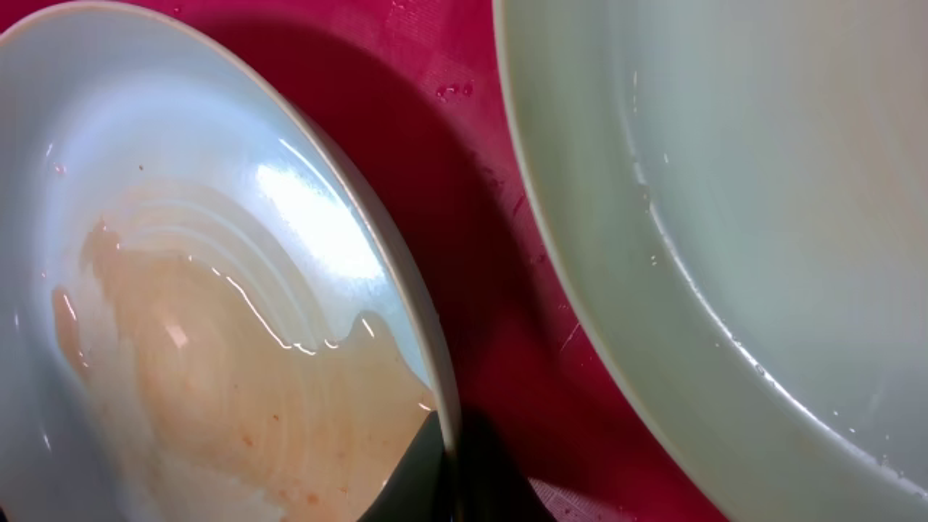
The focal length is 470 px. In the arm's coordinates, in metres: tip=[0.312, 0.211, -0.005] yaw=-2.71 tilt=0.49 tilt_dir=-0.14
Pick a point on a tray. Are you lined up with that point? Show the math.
Tray: pixel (479, 190)
Where the gripper would land: (467, 421)
Gap right in the picture ≈ 0.000 m
Gap up in the picture ≈ 0.048 m
Picture right, in the arm's axes = (cos(yaw), sin(yaw)) = (cos(-2.71), sin(-2.71)) = (-0.908, -0.418)
Picture up, in the arm's axes = (-sin(yaw), cos(yaw)) = (0.418, -0.908)
Move = gap right × picture right + gap up × picture up = 0.000 × (-0.908, -0.418) + 0.048 × (0.418, -0.908) = (0.020, -0.044) m
Goal = tip + move = (0.312, 0.211) + (0.020, -0.044) = (0.332, 0.167) m
Distance to move = √(0.020² + (-0.044)²) = 0.048 m
Lined up (within 0.02 m)? 0.048 ≥ 0.02, so no
